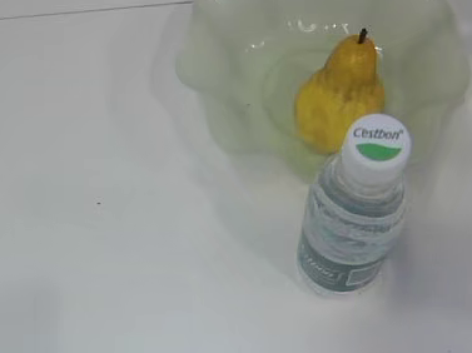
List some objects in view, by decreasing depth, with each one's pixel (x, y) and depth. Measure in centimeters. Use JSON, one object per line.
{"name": "yellow pear", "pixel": [348, 88], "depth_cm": 44.2}
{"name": "clear plastic water bottle", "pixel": [356, 208], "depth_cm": 33.2}

